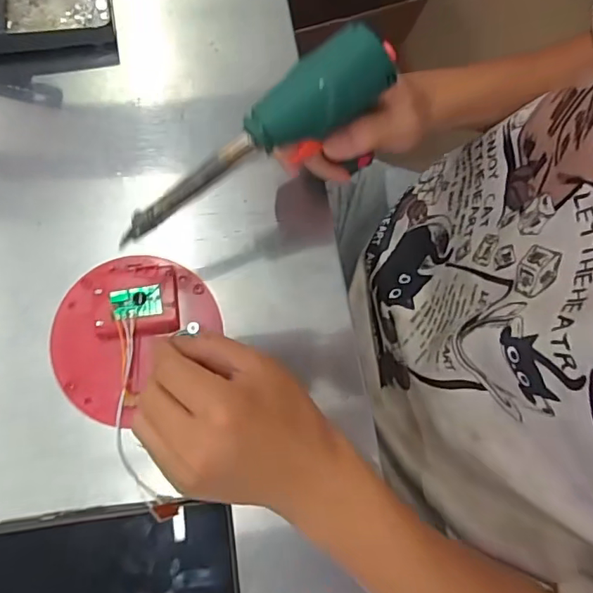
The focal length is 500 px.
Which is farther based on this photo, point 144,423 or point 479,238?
point 479,238

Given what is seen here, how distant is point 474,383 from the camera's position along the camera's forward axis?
0.36m

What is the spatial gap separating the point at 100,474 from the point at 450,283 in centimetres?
29.2

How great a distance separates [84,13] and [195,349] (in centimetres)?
31.8

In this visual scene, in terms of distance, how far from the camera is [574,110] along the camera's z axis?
31.8 centimetres

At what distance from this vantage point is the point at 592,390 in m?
0.26

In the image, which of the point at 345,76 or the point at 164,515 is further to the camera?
the point at 164,515

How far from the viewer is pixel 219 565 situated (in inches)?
13.50

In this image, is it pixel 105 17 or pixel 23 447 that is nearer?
pixel 23 447

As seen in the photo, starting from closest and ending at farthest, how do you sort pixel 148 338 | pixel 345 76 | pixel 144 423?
pixel 345 76
pixel 144 423
pixel 148 338

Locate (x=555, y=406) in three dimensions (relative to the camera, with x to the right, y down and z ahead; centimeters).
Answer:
(13.4, 5.5, 29.3)

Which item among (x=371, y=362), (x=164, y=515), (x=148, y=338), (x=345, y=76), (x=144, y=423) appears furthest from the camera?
(x=371, y=362)

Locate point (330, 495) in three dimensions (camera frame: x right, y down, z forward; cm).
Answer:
(1.6, 11.2, 31.0)

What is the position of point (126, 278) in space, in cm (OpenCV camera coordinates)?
(-12.7, -1.5, 35.3)

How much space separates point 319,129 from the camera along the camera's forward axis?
28.8 centimetres

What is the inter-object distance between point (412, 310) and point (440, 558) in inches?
6.97

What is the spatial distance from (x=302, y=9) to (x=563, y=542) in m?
1.05

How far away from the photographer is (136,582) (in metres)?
0.33

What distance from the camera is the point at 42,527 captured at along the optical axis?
0.32 metres

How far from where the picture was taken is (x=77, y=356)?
0.35 meters

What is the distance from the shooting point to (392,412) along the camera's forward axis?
1.544ft

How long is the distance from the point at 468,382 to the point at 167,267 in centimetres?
22.6

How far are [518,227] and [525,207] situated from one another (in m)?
0.02
